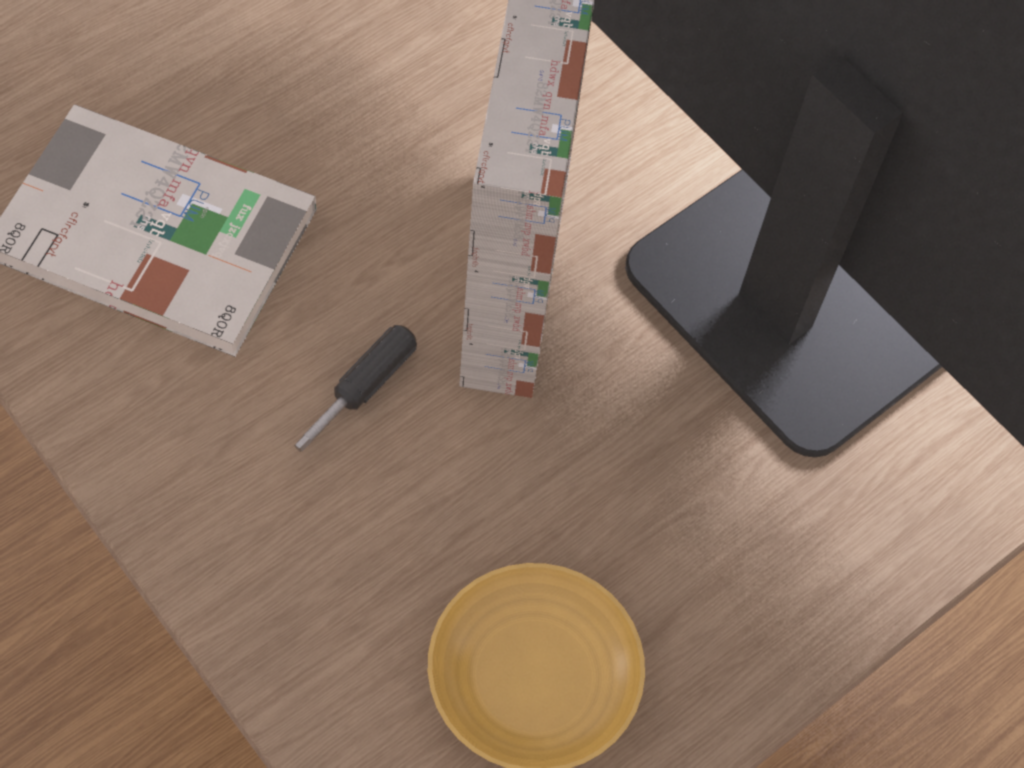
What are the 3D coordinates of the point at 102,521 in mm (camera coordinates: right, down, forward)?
(-285, 96, 1244)

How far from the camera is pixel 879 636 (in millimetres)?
1238

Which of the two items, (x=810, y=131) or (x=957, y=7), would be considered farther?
(x=810, y=131)

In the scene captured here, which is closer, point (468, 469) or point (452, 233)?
point (468, 469)

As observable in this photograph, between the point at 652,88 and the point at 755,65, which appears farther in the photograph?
the point at 652,88

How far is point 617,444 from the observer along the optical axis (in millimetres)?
1294

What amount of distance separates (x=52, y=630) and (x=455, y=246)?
34.40 inches

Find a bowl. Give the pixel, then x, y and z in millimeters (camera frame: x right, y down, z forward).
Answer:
(536, 667), at (17, 192, 1209)

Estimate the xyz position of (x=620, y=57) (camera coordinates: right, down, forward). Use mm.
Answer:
(88, -265, 1454)

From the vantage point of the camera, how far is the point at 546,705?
119.7cm

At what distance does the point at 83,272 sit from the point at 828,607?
588 mm

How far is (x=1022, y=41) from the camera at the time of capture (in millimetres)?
976

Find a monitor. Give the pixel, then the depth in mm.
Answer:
(851, 186), 1141 mm

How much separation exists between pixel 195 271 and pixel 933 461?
557 millimetres

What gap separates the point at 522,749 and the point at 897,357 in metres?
0.41

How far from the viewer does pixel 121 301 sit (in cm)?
130.8

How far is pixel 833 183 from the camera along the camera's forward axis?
115.6 cm

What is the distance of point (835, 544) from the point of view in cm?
126.7

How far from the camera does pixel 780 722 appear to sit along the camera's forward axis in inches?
47.46
